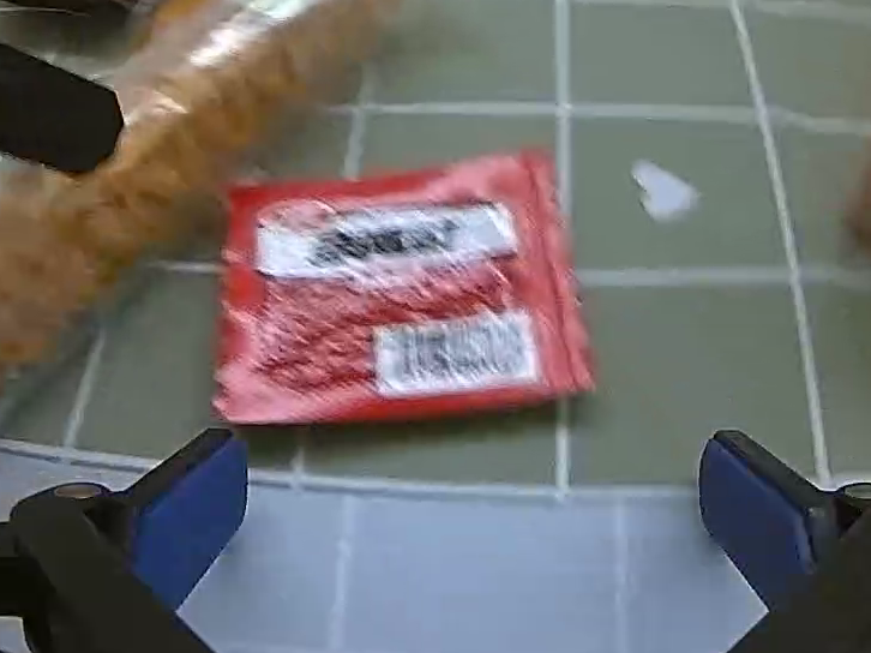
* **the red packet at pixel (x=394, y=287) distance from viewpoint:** 18.1cm.
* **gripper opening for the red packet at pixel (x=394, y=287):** 7.3cm.
